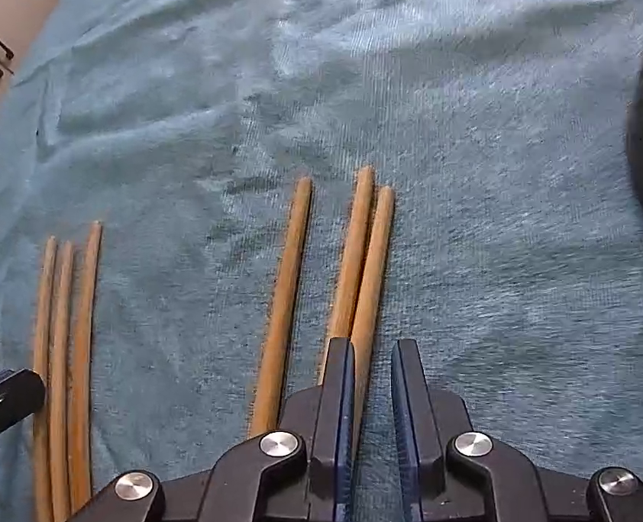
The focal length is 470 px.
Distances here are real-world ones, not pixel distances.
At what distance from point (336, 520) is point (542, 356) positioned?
0.08 m

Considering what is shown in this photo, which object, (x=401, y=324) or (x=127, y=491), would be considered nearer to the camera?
(x=127, y=491)

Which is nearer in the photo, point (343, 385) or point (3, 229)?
point (343, 385)

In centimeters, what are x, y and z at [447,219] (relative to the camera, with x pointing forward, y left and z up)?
(14.4, -3.9, 1.3)

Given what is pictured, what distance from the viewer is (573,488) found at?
0.07 m

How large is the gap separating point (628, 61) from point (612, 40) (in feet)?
0.04

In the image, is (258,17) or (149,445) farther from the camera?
(258,17)

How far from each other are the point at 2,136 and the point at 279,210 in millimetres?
288

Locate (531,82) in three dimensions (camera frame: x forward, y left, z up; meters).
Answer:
(0.149, -0.075, 0.065)

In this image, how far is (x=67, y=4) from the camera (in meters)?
0.36

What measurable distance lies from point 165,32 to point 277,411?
0.23m

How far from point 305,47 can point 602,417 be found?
0.19 m

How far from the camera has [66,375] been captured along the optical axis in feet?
0.60

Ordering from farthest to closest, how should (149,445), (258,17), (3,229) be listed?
1. (3,229)
2. (258,17)
3. (149,445)

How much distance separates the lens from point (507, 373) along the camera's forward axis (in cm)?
12.1

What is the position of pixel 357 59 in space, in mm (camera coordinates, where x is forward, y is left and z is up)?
(182, -14, 84)

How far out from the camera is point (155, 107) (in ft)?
0.73

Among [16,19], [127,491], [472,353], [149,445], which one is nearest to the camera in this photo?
[127,491]

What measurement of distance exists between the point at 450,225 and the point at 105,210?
161 millimetres

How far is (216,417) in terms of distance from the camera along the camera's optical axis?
0.493ft

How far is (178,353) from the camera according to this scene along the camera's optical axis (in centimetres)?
16.5

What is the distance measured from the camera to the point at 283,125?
0.18 metres

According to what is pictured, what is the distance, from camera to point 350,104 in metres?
0.17
